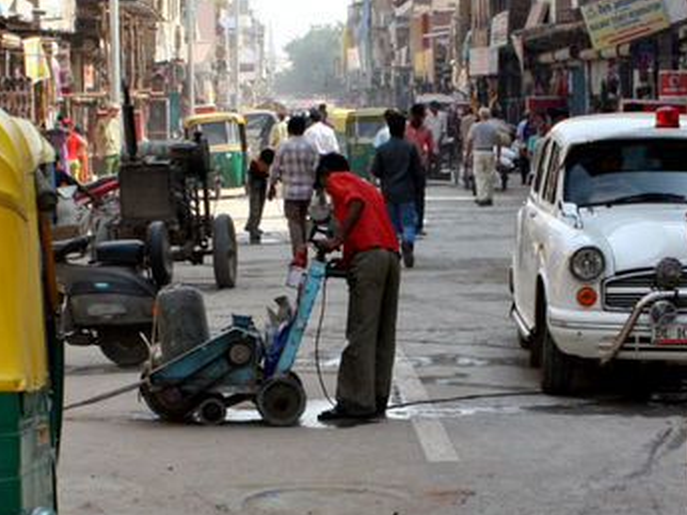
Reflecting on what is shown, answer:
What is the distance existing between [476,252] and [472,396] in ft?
43.7

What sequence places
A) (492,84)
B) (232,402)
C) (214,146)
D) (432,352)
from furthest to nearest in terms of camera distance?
(492,84) → (214,146) → (432,352) → (232,402)

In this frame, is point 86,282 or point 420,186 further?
point 420,186

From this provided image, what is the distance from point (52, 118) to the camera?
153ft

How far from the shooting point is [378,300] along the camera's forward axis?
39.4 ft

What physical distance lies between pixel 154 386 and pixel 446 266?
12.2 m

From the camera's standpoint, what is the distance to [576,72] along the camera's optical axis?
5726 cm

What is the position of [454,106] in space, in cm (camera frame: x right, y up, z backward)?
(365, 494, -6515)

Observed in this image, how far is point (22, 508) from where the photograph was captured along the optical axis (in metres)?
5.65

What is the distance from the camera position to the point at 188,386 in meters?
12.0

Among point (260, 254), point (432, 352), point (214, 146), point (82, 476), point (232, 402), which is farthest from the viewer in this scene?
point (214, 146)

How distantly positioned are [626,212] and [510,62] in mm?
56297

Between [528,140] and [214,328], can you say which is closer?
[214,328]

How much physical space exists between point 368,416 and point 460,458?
151 centimetres

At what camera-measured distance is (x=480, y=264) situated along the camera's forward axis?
24.3 meters

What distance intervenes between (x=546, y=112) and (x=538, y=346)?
133 ft

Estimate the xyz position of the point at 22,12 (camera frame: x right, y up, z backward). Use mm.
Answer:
(-5877, 4476, -36651)

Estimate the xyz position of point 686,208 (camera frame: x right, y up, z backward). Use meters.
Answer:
(2.37, 0.34, -13.67)

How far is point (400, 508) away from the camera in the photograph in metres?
9.23

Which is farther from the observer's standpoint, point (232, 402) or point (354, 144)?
point (354, 144)

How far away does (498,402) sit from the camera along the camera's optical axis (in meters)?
12.8

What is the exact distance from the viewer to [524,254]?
1478 cm

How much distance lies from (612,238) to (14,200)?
24.9ft
